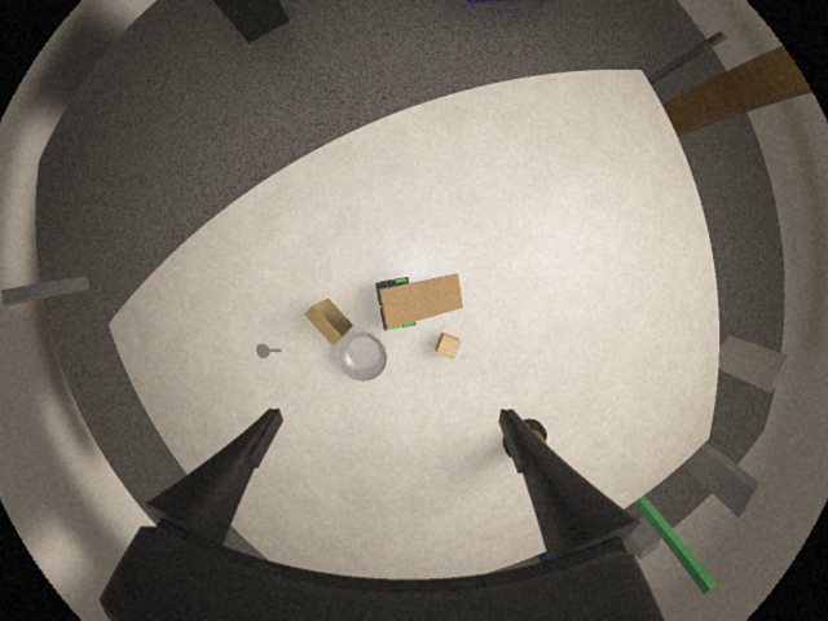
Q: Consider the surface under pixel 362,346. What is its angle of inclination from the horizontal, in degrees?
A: 0
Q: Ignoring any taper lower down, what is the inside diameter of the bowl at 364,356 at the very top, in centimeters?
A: 8.0
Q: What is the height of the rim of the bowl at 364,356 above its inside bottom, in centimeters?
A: 2.4
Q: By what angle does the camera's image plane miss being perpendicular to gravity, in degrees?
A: 10
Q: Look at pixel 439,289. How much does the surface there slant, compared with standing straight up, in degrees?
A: 60
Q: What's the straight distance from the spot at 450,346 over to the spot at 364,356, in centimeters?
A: 14.3
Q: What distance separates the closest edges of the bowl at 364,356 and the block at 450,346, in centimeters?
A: 7.6
